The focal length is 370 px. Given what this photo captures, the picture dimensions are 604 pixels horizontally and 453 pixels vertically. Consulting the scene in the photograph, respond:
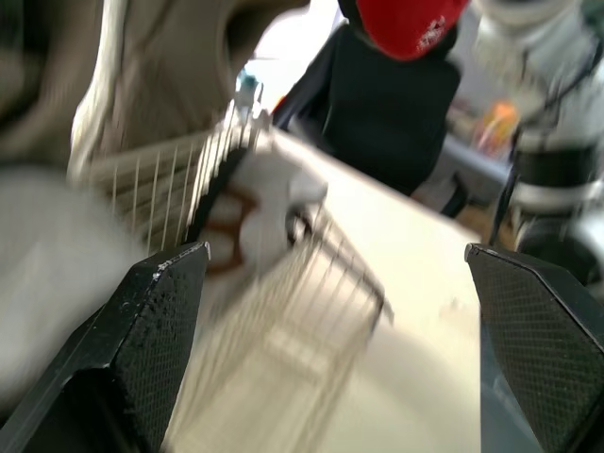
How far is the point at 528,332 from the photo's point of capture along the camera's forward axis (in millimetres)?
74

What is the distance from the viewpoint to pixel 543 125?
0.293 metres

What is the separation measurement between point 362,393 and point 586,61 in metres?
0.312

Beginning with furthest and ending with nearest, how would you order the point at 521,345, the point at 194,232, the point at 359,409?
the point at 359,409
the point at 194,232
the point at 521,345

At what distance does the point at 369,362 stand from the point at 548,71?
11.34 inches

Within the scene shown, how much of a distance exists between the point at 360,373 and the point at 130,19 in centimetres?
32.6

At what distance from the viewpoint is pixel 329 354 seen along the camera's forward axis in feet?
1.169

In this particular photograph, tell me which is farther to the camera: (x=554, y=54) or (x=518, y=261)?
(x=554, y=54)

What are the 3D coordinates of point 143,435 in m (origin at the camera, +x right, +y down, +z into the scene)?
(-0.027, 0.036, 0.063)

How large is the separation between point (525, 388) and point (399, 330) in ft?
1.180

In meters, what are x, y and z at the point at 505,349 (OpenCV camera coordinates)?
(0.046, 0.028, 0.083)

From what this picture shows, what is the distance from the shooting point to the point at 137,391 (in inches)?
2.40

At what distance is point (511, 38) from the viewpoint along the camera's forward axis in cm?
25.2

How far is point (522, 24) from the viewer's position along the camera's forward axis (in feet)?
0.784

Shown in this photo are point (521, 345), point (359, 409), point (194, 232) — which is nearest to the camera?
point (521, 345)

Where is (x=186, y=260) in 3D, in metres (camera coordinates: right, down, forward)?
(-0.027, 0.008, 0.085)

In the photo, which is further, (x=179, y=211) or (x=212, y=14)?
(x=179, y=211)

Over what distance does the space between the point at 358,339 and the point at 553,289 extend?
0.335 metres

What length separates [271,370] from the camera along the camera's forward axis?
0.319m

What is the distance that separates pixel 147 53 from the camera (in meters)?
0.166

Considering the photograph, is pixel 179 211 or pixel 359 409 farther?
pixel 359 409

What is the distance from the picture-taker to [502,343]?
84mm
